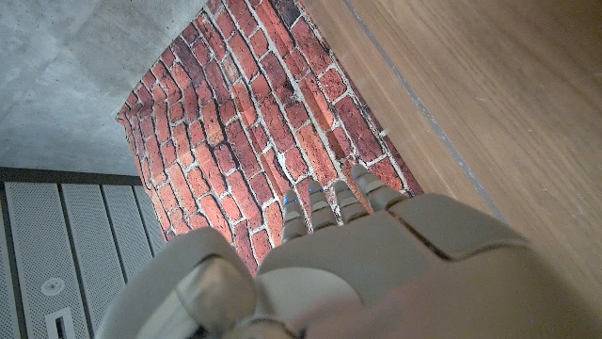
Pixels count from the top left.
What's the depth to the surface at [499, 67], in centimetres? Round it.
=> 15 centimetres.
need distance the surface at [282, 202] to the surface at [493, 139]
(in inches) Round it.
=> 21 inches.
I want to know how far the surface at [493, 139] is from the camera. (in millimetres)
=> 195 millimetres.
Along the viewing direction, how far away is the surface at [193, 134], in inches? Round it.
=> 30 inches.
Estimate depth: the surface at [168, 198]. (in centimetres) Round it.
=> 77 centimetres.
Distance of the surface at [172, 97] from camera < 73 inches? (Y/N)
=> Y.
